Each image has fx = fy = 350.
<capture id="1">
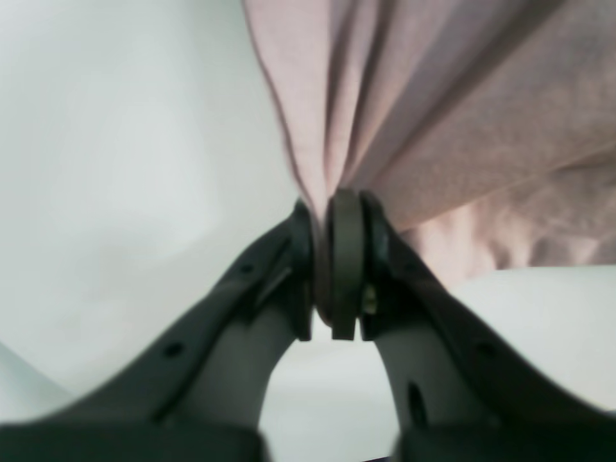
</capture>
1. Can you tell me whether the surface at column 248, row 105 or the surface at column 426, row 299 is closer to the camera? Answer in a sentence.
When the surface at column 248, row 105 and the surface at column 426, row 299 are compared by distance to the camera, the closer is the surface at column 426, row 299.
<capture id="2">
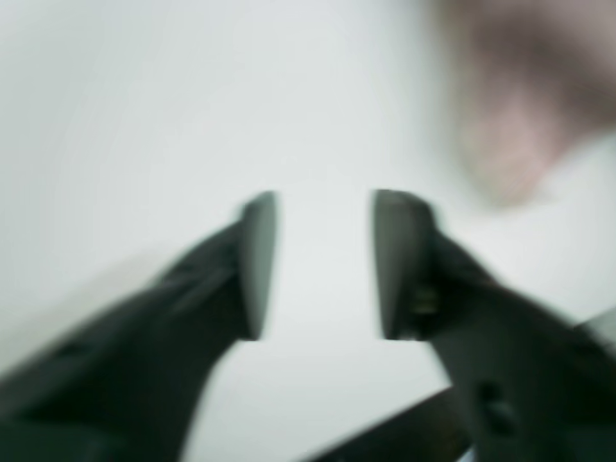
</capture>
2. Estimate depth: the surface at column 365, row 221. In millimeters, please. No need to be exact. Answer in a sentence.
The scene depth at the surface at column 365, row 221 is 183 mm.
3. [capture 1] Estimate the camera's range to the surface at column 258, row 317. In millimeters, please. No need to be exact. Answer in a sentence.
Seen from the camera, the surface at column 258, row 317 lies at a depth of 80 mm.
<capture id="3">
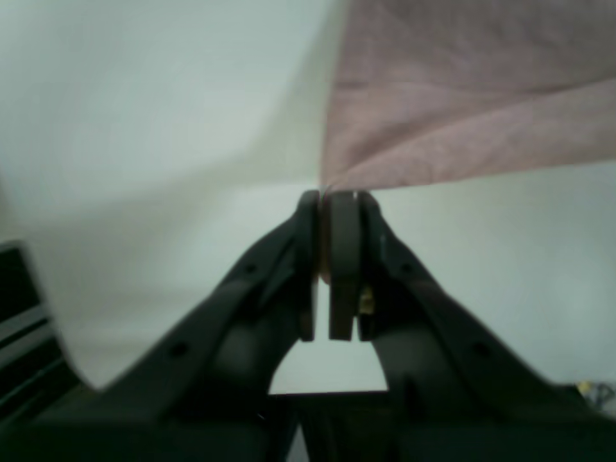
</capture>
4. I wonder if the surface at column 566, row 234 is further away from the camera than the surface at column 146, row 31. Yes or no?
No
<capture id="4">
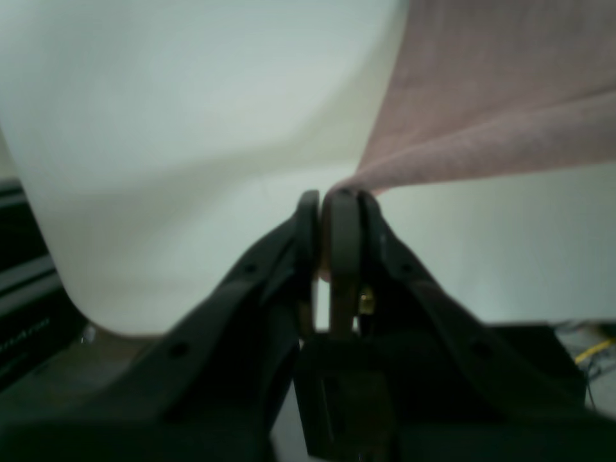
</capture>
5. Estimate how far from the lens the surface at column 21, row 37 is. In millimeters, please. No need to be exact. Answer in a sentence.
Measured from the camera, the surface at column 21, row 37 is 245 mm away.
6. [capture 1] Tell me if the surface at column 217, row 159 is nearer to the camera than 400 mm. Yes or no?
Yes
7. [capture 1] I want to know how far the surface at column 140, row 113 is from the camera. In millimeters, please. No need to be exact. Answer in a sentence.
The distance between the camera and the surface at column 140, row 113 comes out to 162 mm.
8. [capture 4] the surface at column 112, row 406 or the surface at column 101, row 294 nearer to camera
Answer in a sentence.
Measured from the camera, the closer of the surface at column 112, row 406 and the surface at column 101, row 294 is the surface at column 112, row 406.
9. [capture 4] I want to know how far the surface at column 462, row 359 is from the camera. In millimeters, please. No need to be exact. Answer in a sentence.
The surface at column 462, row 359 sits 58 mm from the camera.
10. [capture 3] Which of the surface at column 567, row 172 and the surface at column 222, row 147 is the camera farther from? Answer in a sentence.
As for the surface at column 567, row 172 and the surface at column 222, row 147, the farther away is the surface at column 222, row 147.
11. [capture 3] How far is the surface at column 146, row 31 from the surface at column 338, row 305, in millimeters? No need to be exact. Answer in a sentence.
The surface at column 146, row 31 and the surface at column 338, row 305 sit about 218 mm from each other.
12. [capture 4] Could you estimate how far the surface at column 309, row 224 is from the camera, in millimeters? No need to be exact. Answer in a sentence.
The surface at column 309, row 224 appears at a camera distance of 98 mm.
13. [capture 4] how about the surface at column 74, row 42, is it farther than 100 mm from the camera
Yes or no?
Yes
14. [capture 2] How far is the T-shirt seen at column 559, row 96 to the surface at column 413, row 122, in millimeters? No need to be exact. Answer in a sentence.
The Euclidean distance from the T-shirt seen at column 559, row 96 to the surface at column 413, row 122 measures 68 mm.
